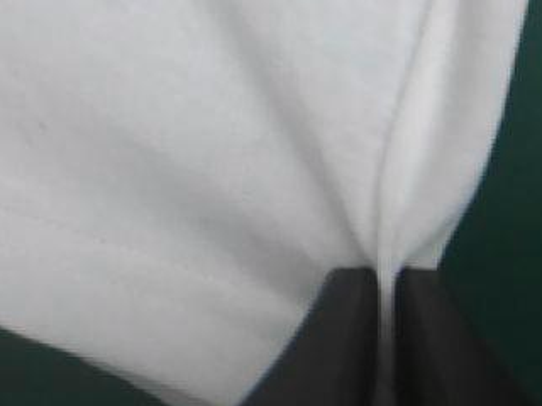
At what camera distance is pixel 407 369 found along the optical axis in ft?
0.325

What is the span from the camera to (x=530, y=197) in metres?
0.150

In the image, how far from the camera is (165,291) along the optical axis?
16.3 centimetres

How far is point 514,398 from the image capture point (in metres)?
0.085

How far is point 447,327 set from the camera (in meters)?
0.099

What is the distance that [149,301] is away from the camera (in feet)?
0.539

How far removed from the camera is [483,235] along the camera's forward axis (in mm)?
153

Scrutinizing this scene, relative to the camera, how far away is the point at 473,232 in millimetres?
154
